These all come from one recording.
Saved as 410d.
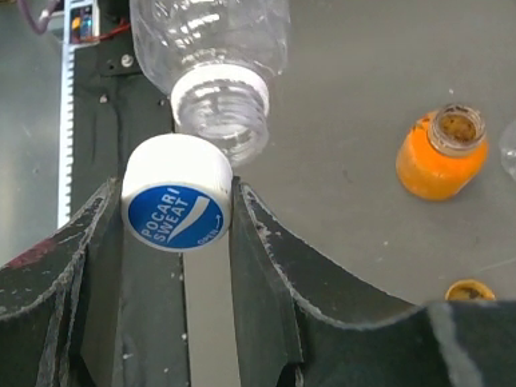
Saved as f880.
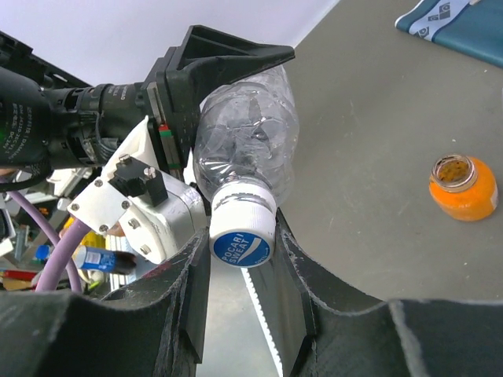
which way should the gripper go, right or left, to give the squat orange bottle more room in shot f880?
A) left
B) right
A
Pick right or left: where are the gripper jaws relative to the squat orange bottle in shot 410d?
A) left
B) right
A
